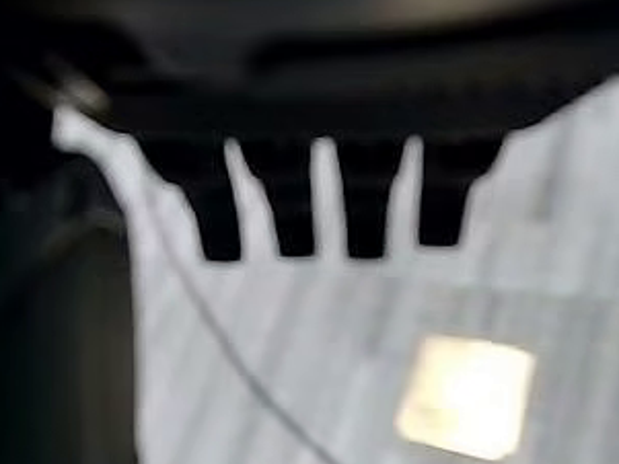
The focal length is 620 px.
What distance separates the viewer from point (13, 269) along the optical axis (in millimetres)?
75

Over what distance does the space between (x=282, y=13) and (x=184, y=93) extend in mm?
18

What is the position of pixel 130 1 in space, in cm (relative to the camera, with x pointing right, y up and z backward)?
(-1.5, 2.0, -5.7)

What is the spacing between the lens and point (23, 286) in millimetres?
77

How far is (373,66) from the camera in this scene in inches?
2.50

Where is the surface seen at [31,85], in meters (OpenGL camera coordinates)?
(-0.030, 0.016, -0.070)

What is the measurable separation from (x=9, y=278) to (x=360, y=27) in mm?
49

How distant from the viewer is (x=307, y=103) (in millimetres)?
71

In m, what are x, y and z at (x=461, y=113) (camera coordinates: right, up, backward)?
(0.018, 0.014, -0.072)

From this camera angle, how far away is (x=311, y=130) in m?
0.08

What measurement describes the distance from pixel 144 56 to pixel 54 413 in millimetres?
49

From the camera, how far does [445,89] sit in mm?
68

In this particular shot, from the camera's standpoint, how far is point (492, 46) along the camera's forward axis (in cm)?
6.1

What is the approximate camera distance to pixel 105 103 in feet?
0.24

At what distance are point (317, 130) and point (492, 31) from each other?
26 millimetres

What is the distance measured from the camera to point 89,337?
9.0 centimetres

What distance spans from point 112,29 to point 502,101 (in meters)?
0.04
